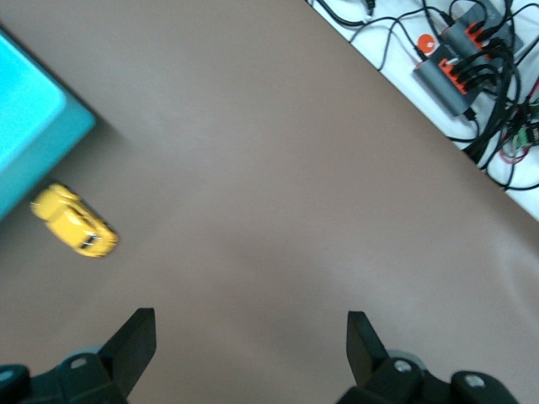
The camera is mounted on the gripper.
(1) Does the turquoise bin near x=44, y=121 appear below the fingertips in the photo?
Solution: No.
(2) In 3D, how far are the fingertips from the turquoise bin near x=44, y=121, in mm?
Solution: 311 mm away.
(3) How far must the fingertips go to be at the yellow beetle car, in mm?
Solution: Looks like 341 mm.
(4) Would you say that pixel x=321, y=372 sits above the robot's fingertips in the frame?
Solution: No.
